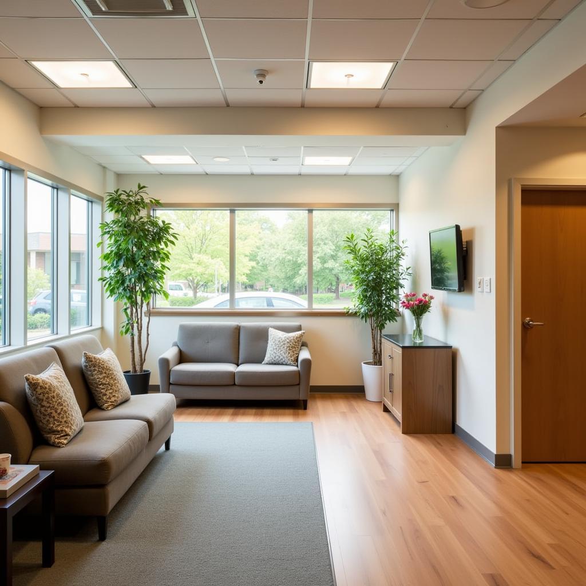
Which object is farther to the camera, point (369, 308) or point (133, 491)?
point (369, 308)

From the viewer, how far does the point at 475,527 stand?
2.49 metres

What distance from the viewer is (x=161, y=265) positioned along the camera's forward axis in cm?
514

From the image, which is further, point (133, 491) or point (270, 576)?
point (133, 491)

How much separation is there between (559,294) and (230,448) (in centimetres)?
268

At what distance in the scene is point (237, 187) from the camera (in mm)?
5836

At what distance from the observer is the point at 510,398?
3.32 m

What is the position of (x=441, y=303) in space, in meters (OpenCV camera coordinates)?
(1.37, 0.10, 4.45)

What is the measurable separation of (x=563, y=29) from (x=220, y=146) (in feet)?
9.68

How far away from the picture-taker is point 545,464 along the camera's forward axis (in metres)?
3.38

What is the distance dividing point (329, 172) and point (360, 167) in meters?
0.43

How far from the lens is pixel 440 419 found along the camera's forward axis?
4117mm

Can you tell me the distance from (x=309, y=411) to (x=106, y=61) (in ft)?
11.6

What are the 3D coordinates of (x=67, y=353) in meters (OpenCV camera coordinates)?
(-1.47, 0.39, 3.14)

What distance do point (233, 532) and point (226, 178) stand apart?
4.32 meters

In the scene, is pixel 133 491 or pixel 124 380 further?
pixel 124 380

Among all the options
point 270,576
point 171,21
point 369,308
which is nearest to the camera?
point 270,576

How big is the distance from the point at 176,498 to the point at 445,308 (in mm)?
2767

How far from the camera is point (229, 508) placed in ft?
8.86

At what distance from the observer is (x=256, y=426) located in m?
4.38

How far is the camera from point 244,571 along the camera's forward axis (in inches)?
82.1

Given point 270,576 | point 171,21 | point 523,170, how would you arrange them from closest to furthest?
point 270,576, point 171,21, point 523,170

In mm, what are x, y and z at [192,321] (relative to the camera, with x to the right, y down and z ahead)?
(-1216, 350, 5824)
